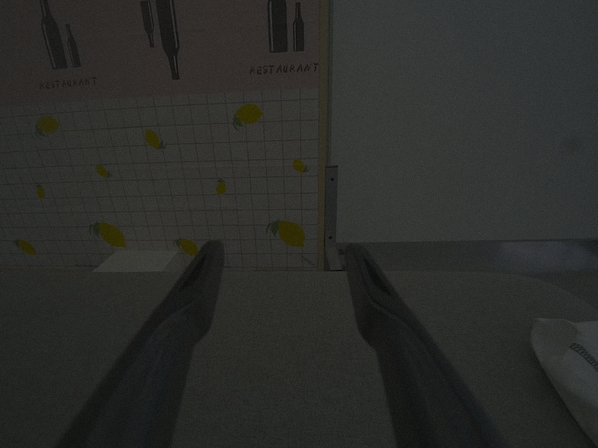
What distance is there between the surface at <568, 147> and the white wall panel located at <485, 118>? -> 11.2 in
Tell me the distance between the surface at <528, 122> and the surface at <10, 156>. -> 62.0 in
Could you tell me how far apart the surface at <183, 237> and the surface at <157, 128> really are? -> 13.3 in
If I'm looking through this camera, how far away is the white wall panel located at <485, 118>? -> 37.2 in
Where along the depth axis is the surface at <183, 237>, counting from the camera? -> 37.6 in
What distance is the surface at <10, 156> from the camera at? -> 33.6 in
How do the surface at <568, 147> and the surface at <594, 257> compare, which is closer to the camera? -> the surface at <568, 147>
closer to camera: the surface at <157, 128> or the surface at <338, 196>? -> the surface at <157, 128>
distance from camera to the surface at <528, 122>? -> 37.4 in
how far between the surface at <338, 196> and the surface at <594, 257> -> 38.0 in
